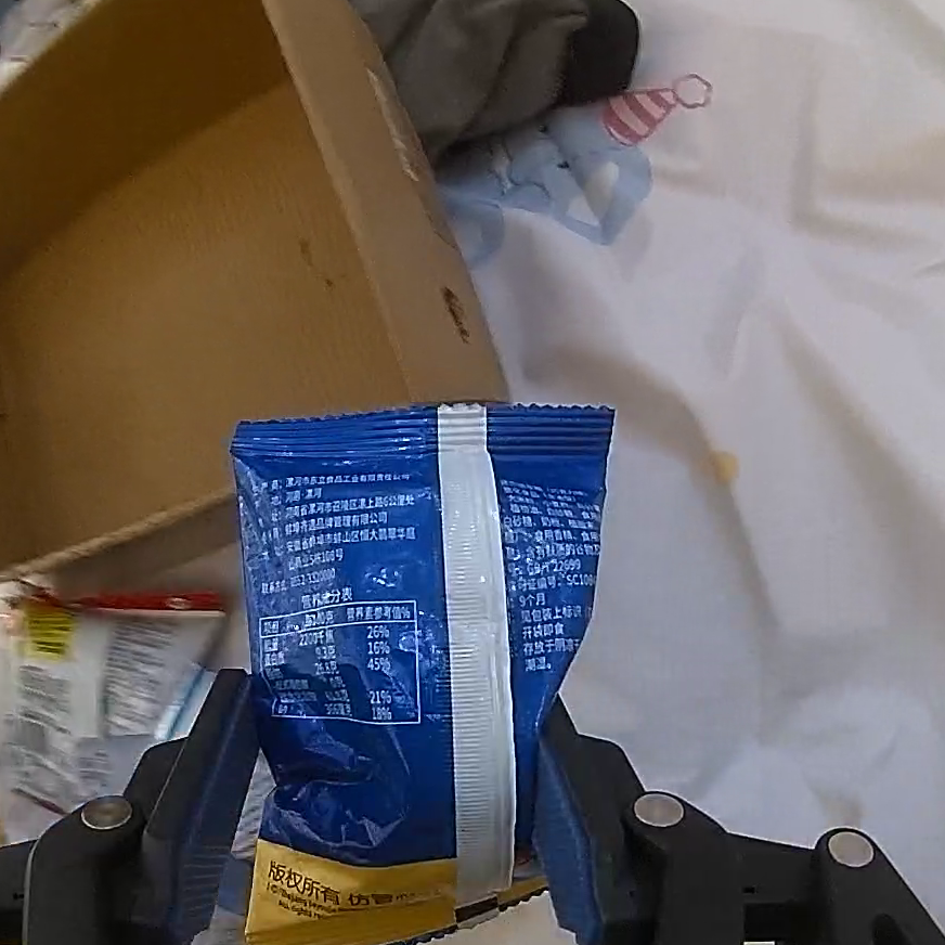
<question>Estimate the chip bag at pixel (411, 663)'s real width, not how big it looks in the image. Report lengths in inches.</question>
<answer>2.0</answer>
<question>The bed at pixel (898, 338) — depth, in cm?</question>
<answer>15.2</answer>
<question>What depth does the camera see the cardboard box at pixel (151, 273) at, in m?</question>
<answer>0.287</answer>
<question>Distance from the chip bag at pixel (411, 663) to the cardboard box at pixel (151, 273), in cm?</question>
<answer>25.8</answer>
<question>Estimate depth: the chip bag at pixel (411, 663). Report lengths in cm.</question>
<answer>10.0</answer>
